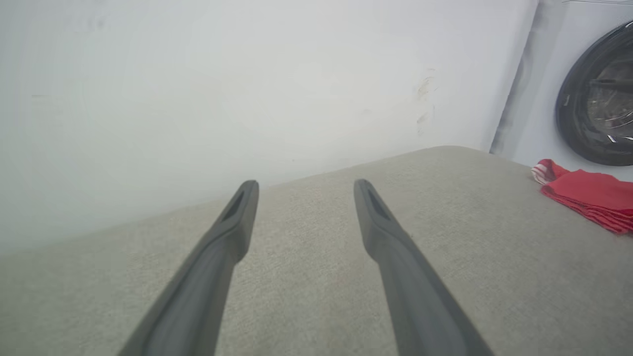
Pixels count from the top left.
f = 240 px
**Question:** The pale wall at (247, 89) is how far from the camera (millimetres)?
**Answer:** 478 millimetres.

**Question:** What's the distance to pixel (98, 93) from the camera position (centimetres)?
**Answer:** 37.0 centimetres.

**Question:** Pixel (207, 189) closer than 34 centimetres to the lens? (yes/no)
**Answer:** No.

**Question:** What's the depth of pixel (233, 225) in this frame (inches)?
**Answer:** 3.2 inches.

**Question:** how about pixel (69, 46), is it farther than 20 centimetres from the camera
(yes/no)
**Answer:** Yes.

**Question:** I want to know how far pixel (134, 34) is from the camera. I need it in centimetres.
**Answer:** 36.5 centimetres.

